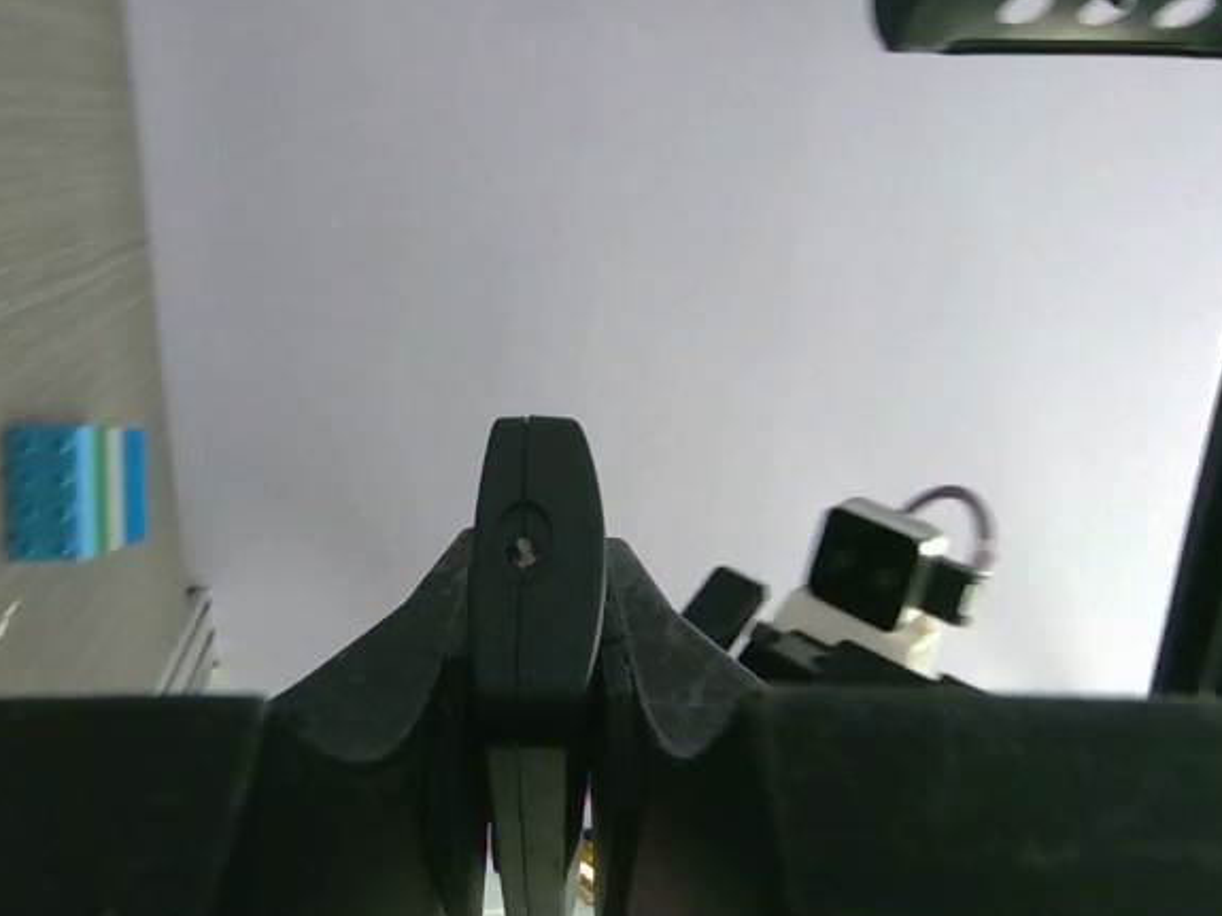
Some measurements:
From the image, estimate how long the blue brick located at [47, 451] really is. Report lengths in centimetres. 6.4 cm
